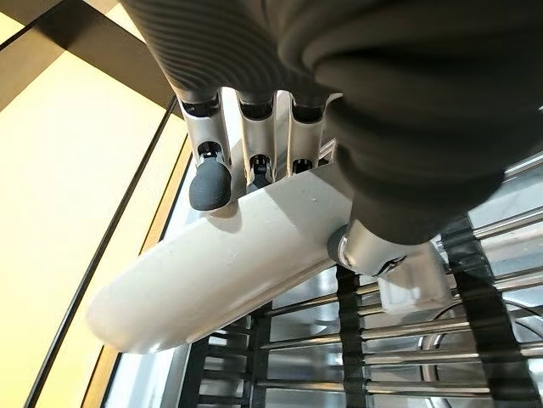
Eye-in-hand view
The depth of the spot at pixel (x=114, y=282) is 12.1 cm.
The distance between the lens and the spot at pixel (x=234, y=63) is 7.8 cm.
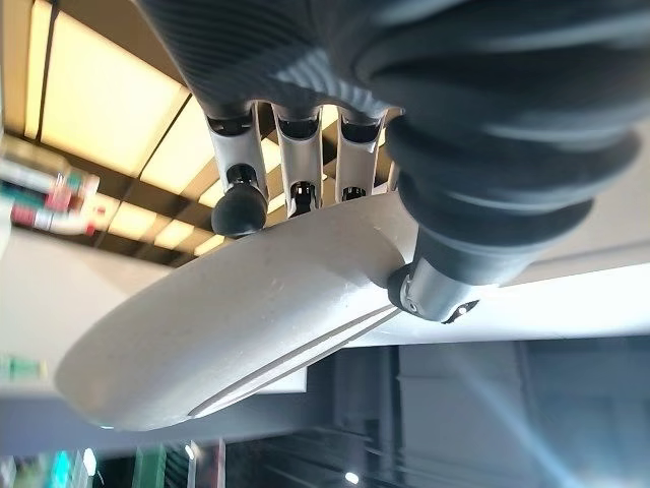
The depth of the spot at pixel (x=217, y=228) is 12.5 cm.
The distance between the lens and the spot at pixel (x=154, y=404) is 12.0 cm.
